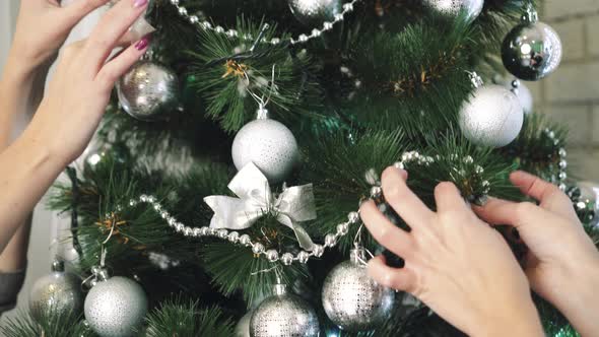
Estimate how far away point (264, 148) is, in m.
0.571
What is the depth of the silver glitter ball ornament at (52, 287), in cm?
66.3
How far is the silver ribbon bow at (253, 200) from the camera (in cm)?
56.2
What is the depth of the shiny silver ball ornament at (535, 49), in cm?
66.5
